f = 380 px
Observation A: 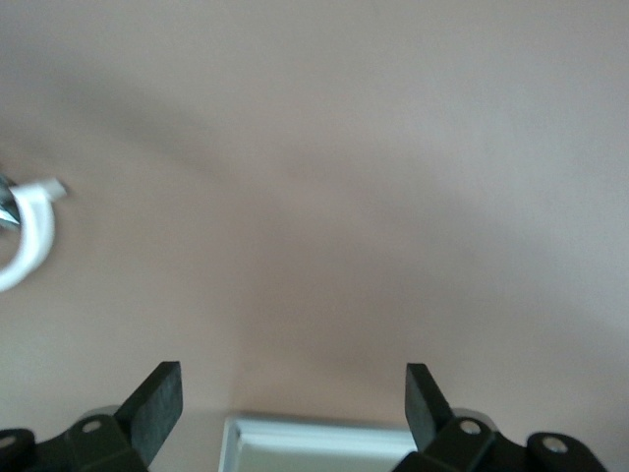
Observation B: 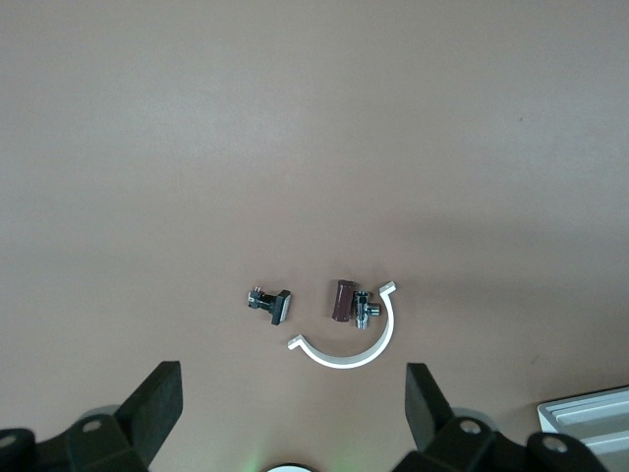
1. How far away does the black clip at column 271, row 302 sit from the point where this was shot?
roughly 60.7cm
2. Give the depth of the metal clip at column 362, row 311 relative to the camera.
roughly 60.1cm
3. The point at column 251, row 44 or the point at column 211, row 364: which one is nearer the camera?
the point at column 251, row 44
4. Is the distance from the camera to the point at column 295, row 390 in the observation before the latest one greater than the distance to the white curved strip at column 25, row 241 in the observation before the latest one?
yep
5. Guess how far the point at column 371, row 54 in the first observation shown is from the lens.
roughly 31.1cm
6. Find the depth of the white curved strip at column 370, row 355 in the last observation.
roughly 61.4cm
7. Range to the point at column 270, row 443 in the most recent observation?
roughly 67.6cm
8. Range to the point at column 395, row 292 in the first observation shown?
roughly 41.5cm
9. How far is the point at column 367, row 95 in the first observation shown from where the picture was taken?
roughly 32.5cm
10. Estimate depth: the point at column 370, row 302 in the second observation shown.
roughly 61.5cm
